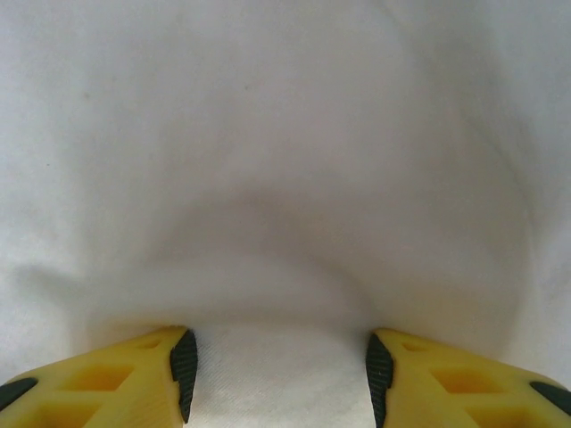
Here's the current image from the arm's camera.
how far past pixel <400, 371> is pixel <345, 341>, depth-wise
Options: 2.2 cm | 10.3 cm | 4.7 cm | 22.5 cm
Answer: 2.2 cm
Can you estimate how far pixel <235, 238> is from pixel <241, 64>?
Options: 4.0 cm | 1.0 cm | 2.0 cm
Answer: 4.0 cm
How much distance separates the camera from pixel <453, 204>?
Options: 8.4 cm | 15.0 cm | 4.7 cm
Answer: 8.4 cm
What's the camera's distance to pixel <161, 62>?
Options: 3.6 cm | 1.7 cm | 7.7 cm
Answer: 7.7 cm
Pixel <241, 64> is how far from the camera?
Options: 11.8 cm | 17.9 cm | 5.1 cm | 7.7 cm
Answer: 7.7 cm
